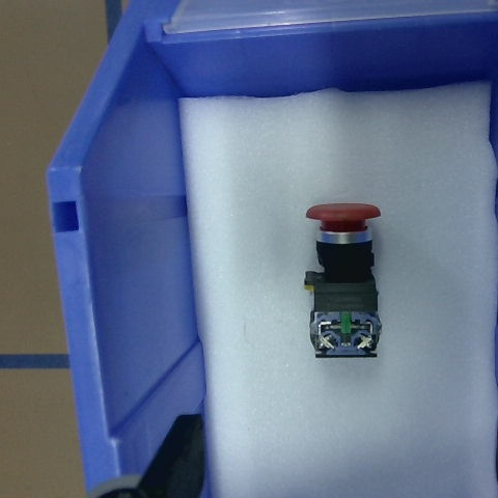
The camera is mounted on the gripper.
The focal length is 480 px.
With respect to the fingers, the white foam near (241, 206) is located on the left.
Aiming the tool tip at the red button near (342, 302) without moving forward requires 0 mm left and 22 mm up.
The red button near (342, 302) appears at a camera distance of 244 mm.
